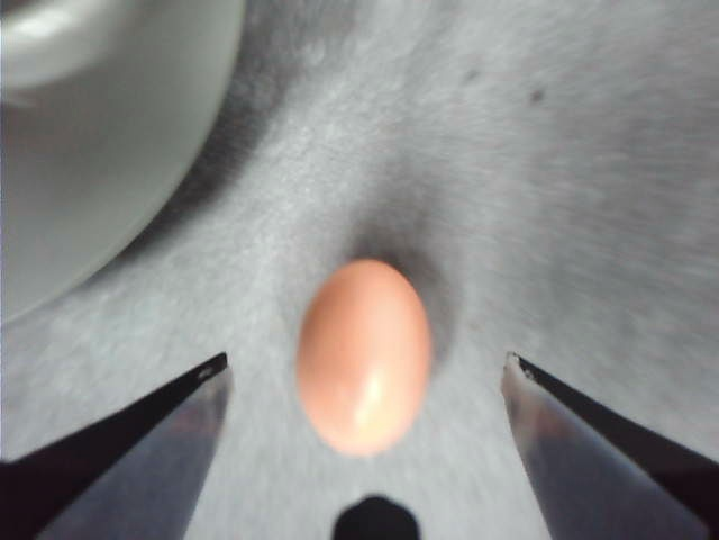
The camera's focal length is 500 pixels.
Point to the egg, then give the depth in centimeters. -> (364, 356), 15.2 cm
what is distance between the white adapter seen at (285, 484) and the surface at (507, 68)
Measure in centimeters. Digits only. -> White adapter not visible.
